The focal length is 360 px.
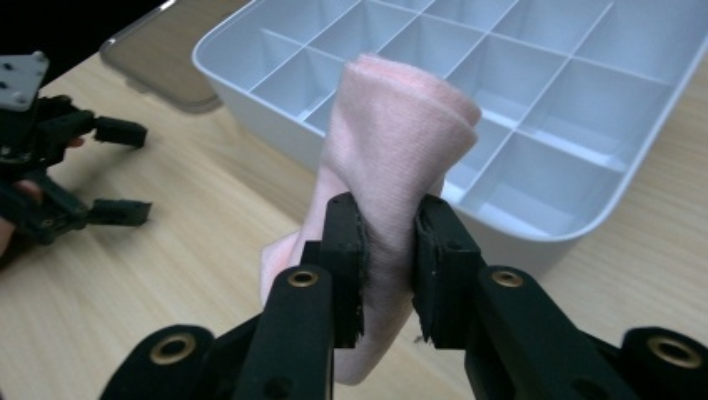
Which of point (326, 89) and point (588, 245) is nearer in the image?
point (588, 245)

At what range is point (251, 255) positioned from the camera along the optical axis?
269mm

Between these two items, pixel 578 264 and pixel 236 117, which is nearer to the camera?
pixel 578 264

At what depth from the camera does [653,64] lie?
27.4cm

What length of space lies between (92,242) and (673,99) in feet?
1.329

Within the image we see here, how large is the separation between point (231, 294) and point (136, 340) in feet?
0.232

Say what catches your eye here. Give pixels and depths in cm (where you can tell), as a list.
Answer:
- folded cloth (393,150)
- smooth white plastic tray (585,225): 16.6 cm

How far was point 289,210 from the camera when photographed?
11.22 inches

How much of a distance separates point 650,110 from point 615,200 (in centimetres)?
11.7

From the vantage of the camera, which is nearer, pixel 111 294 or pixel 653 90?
pixel 653 90

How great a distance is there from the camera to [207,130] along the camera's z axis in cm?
35.1

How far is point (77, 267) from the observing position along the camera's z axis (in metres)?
0.288

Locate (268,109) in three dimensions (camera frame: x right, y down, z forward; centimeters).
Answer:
(-5.6, -6.0, 23.9)

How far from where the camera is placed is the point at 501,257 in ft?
0.617

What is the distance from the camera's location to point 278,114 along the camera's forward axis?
23.3cm

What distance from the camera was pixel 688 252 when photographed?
0.724 feet

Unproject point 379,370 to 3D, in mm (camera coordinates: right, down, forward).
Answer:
(16, 101, 213)
